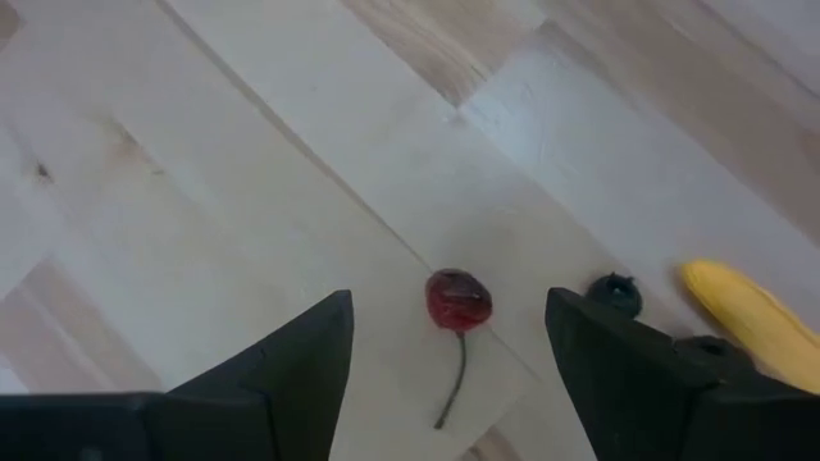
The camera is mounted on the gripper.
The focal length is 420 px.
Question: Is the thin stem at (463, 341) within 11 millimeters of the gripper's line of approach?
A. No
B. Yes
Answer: A. No

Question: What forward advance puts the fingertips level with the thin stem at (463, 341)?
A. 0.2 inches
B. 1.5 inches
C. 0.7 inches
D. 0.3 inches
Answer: C. 0.7 inches

